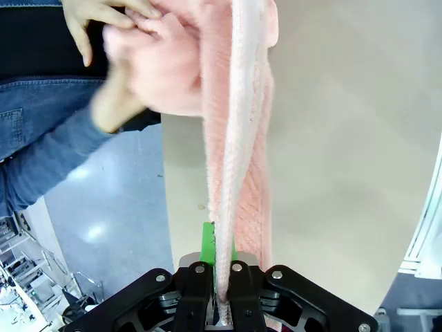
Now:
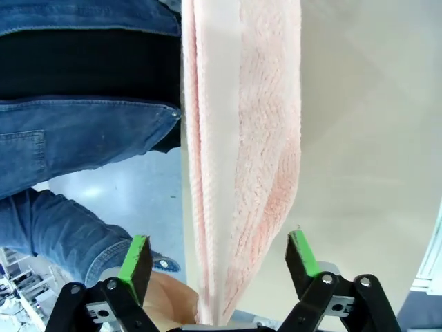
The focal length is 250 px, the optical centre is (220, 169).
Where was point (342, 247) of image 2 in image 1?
[326, 228]
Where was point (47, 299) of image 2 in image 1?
[42, 284]
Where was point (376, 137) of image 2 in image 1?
[360, 115]
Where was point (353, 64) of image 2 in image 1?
[337, 40]
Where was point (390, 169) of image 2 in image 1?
[376, 149]
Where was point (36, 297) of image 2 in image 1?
[31, 283]
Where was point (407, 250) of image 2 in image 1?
[394, 232]
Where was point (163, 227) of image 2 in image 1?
[151, 207]
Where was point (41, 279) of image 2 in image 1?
[35, 264]
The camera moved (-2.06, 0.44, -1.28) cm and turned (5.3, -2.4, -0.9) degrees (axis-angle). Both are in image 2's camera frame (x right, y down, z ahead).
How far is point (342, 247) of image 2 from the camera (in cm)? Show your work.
Same point in image 1: (326, 228)
Lens distortion: too large to triangulate
Depth ≈ 47.8 cm
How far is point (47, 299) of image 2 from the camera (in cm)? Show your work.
Same point in image 1: (42, 284)
Lens distortion: too large to triangulate
Depth ≈ 354.6 cm
